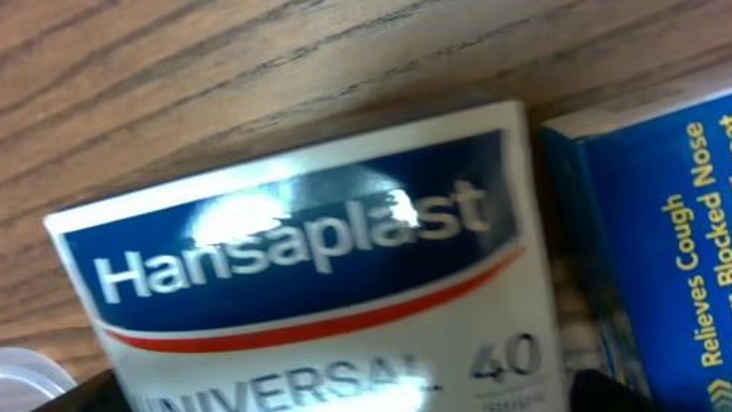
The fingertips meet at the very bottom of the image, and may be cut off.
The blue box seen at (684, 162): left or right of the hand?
Right.

